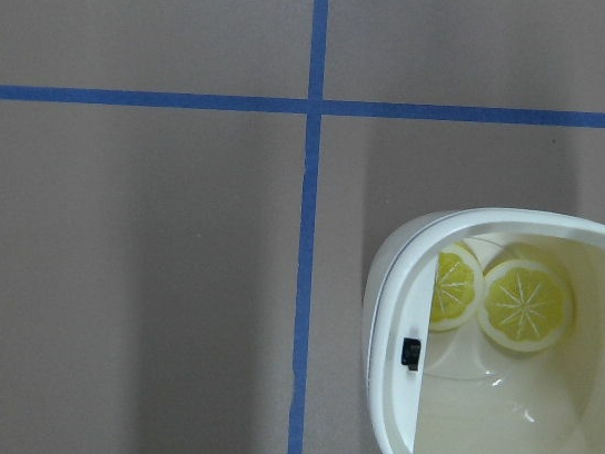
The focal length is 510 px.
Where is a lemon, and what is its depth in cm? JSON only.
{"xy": [458, 278], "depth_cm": 34.0}
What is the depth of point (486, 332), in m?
0.344
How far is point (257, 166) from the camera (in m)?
0.355
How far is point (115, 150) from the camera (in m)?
0.358
